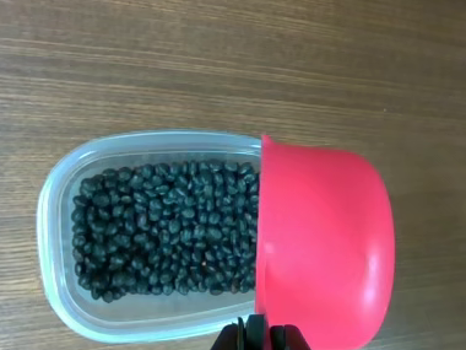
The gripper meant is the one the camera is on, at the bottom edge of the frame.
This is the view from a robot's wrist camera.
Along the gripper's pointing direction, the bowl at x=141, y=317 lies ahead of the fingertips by 11.7 centimetres.
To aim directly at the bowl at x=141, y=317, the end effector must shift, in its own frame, down.
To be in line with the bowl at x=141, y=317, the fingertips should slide 7.4 centimetres to the left.
